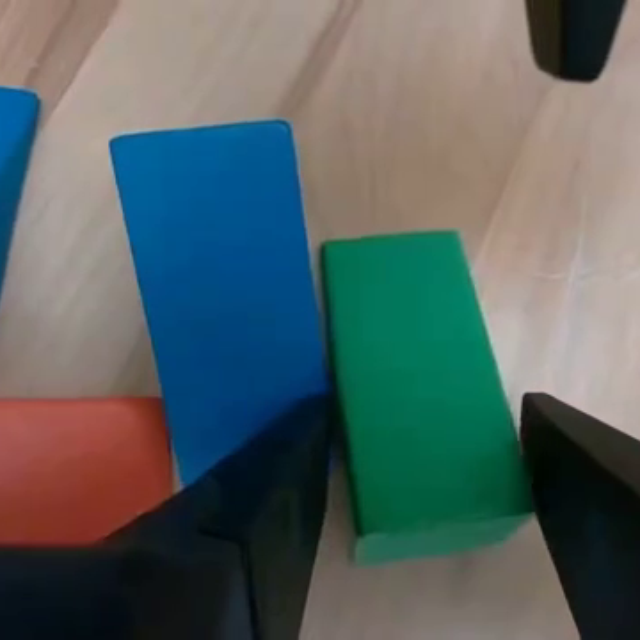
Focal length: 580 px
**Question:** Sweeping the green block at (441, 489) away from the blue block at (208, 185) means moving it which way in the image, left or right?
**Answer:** right

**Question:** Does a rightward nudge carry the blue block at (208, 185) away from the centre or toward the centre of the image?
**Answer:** toward the centre

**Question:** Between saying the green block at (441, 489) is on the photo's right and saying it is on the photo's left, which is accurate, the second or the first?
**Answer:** the first

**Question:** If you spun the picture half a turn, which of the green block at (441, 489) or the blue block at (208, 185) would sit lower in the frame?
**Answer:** the blue block

